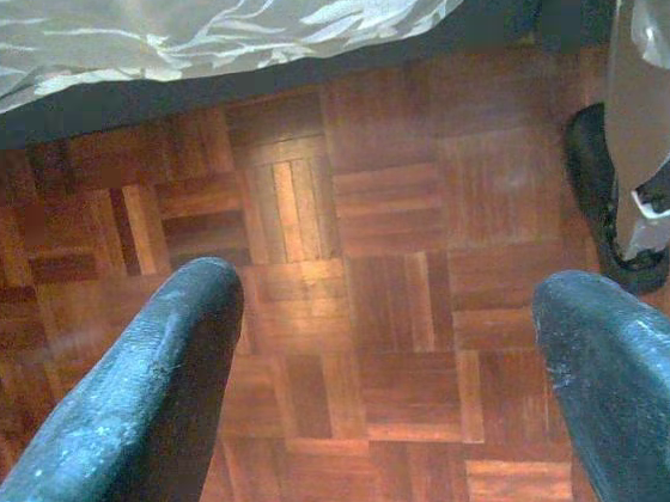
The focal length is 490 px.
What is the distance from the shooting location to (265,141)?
0.649 m

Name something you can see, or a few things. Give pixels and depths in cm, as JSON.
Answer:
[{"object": "parquet floor", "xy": [373, 373], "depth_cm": 67.2}]

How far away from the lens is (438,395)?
652 millimetres

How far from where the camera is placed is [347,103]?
0.609 m

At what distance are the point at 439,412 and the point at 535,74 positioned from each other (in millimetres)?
449

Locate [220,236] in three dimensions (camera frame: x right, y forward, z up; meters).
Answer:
(-0.162, 0.691, 0.021)

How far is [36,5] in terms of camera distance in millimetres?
250

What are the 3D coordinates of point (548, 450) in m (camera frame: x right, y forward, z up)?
(0.285, 0.624, -0.267)

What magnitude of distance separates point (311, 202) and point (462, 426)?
1.214 ft

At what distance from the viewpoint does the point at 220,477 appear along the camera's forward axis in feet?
2.532

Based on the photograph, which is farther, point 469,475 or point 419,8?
point 469,475

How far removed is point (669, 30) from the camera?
0.222m

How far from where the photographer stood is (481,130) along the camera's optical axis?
1.877 ft

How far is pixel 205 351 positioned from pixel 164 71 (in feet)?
0.969

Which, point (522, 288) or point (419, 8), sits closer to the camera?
point (419, 8)

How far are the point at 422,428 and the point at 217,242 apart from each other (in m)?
0.394

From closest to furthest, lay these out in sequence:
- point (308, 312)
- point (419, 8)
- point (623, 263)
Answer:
point (419, 8) < point (623, 263) < point (308, 312)

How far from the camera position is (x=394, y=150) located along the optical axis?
1.985 feet
